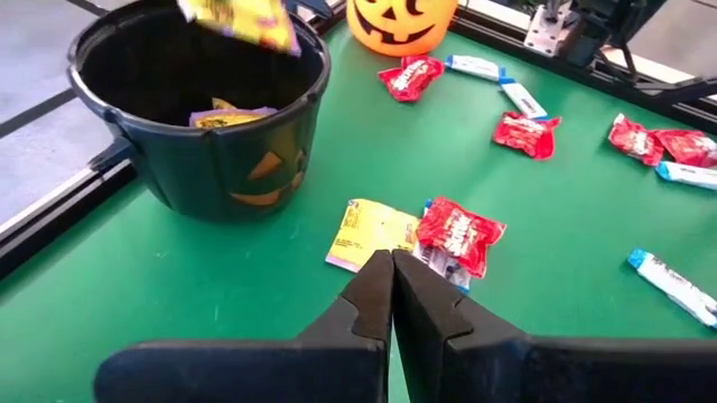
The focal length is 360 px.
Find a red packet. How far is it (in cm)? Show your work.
Position in the image: (521, 133)
Opposite edges: (494, 131), (552, 139)
Size in pixels = √((552 − 494)² + (139 − 131)²) = 59 px
True size ≈ 7.2 cm
Depth = focal length × true size / size in pixels = 360 × 7.2 / 59 = 43.9 cm
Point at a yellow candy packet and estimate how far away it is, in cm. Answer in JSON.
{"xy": [250, 20], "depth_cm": 23.3}
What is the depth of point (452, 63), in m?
0.542
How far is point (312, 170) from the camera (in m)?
0.386
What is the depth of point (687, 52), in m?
2.532
